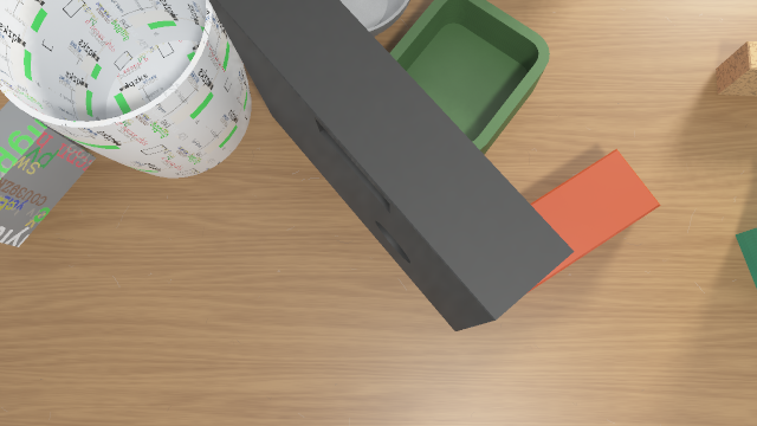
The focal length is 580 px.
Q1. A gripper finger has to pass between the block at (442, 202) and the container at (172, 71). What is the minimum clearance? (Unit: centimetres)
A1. 0.6

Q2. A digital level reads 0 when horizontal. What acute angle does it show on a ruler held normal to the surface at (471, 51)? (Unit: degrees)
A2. 90

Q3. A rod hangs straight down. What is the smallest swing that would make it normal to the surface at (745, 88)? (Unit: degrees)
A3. 90

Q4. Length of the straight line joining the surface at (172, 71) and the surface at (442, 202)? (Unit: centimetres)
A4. 24.4

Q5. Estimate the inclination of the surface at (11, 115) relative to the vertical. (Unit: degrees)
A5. 90

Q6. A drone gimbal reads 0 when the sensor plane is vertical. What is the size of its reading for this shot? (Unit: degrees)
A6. 77

